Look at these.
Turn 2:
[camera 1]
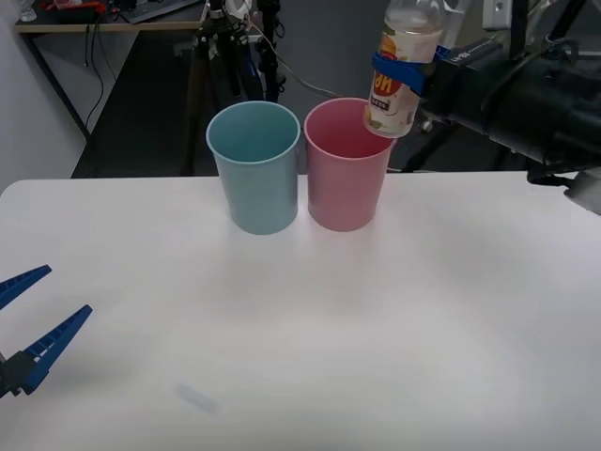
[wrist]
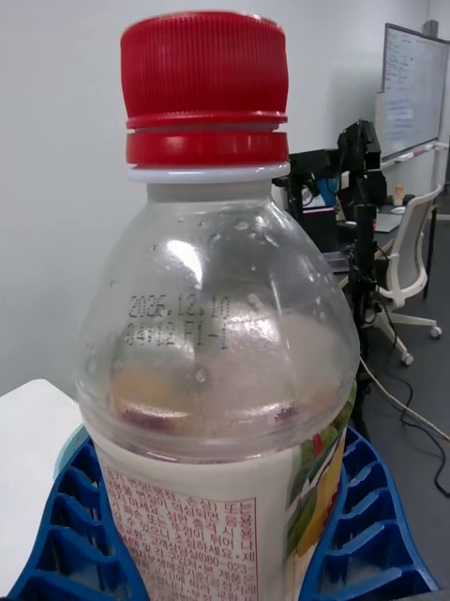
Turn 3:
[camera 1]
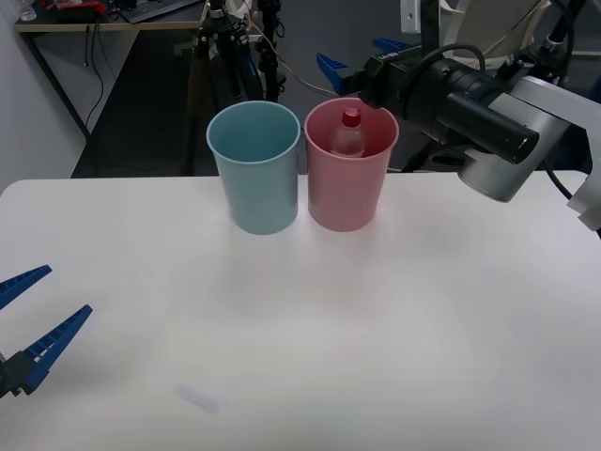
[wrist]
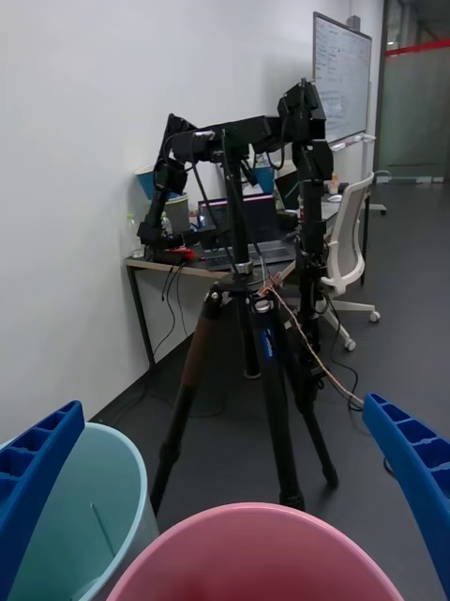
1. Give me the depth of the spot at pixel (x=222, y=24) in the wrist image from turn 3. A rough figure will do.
2.1 m
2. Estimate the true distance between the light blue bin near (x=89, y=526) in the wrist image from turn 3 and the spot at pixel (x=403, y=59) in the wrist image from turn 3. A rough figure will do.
6.6 m
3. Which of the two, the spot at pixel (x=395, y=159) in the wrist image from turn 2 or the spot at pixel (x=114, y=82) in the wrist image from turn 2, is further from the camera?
the spot at pixel (x=395, y=159) in the wrist image from turn 2
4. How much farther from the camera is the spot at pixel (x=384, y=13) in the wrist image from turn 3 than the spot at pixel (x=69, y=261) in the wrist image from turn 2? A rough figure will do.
3.5 m
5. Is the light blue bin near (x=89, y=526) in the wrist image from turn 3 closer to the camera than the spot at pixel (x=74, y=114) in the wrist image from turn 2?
yes
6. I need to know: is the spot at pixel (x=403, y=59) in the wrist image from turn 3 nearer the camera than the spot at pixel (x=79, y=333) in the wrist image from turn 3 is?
no
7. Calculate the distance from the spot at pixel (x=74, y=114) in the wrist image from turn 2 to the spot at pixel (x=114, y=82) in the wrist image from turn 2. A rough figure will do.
0.2 m
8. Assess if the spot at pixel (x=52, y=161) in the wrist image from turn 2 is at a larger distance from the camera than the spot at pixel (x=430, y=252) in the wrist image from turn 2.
no
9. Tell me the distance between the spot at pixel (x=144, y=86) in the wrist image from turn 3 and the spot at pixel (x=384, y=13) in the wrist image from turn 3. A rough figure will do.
5.1 m
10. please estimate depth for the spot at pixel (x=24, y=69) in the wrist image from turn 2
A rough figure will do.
1.2 m
